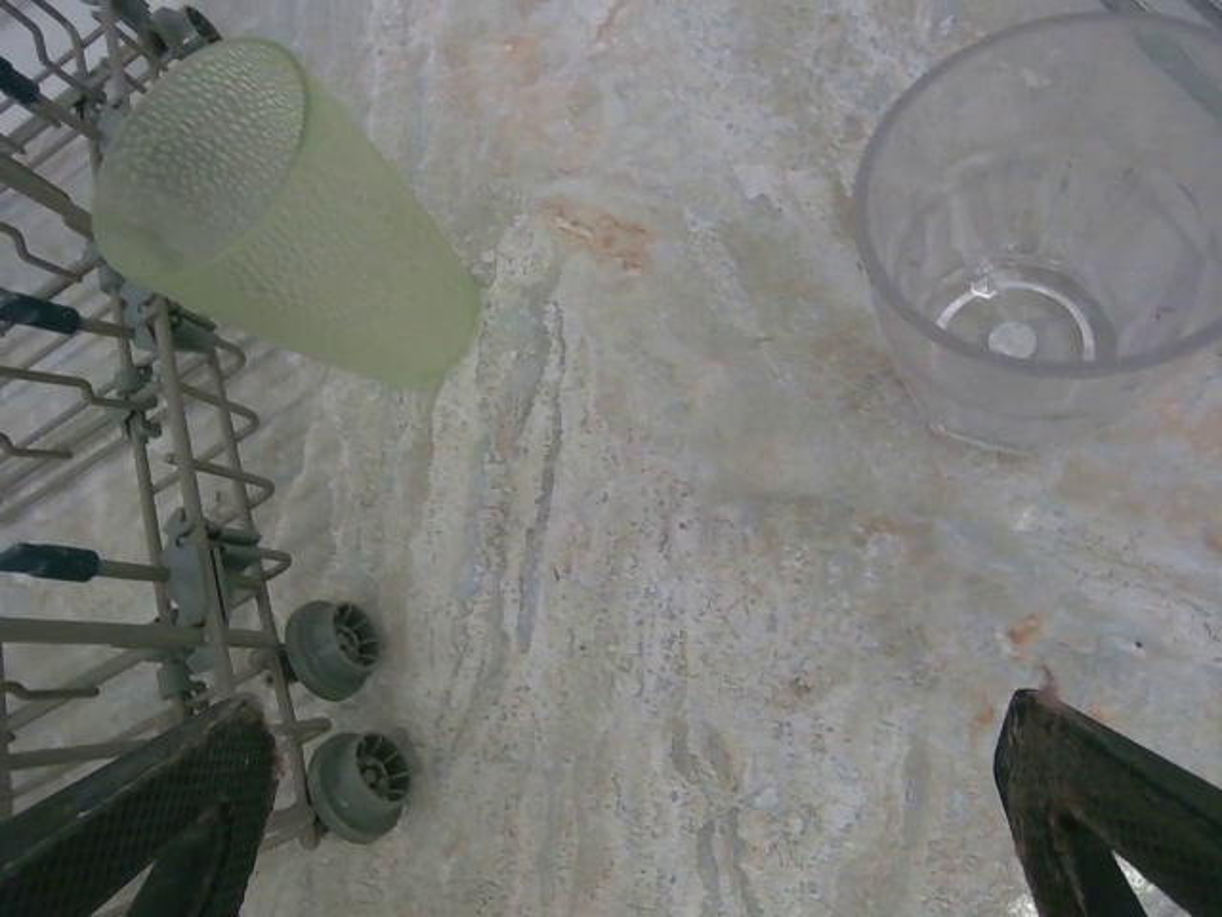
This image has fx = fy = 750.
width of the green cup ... 7.0 cm
